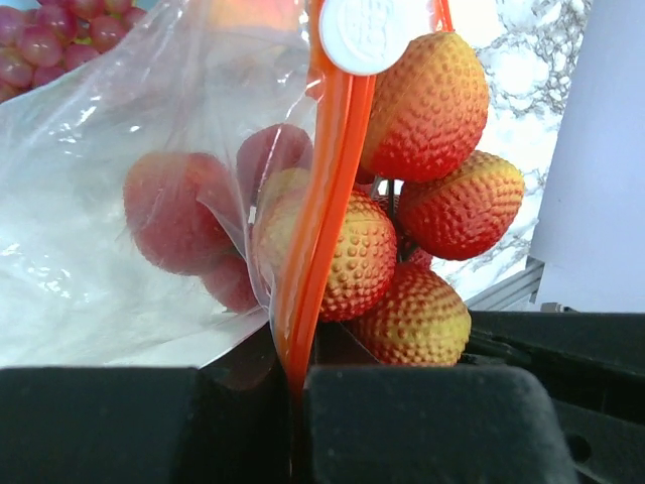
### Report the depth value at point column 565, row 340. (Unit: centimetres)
Approximately 12.6 cm

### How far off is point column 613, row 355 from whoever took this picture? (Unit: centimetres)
Approximately 11.8 cm

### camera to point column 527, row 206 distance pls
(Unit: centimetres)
Approximately 62.6 cm

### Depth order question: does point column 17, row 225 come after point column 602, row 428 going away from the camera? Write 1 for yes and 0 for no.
1

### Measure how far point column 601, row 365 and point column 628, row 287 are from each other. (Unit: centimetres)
Approximately 63.9 cm

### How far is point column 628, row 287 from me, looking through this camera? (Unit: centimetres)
Approximately 62.0 cm

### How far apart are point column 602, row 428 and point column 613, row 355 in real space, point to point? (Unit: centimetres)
Approximately 2.1 cm

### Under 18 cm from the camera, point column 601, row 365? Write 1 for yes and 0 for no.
1

